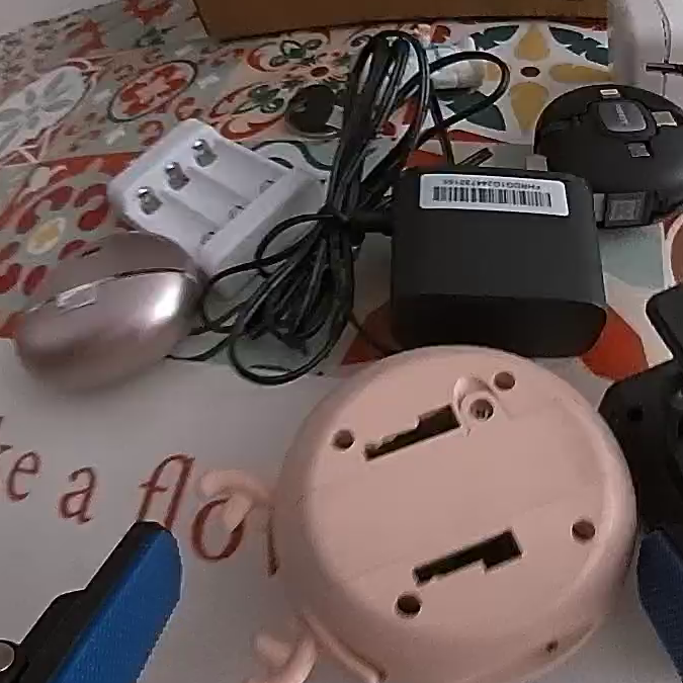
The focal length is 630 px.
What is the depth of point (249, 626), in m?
0.135
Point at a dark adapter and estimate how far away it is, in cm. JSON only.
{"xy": [496, 256], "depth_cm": 14.4}
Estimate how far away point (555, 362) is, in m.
0.160
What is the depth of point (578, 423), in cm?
11.6
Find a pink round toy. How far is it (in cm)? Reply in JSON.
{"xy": [450, 502], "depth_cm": 10.8}
